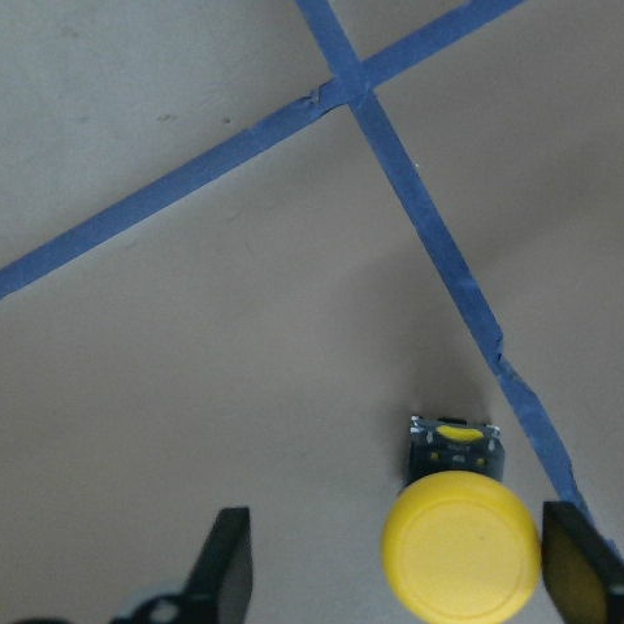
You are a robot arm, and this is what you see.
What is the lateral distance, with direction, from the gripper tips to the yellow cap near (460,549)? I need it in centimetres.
right: 1.7 centimetres

